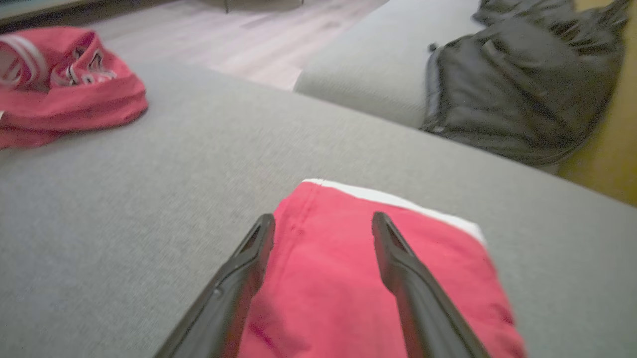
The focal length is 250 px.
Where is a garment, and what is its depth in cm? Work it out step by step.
Location: (71, 90)
Endpoints: (66, 26), (74, 131)
Span in pixels = sqrt((74 - 66)^2 + (131 - 26)^2) = 105 px
Physical span: about 11.6 cm
Distance = focal length * physical span / span in pixels = 250 * 11.6 / 105 = 27.6 cm
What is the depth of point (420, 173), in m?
0.27
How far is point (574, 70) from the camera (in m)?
0.36
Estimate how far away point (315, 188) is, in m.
0.20
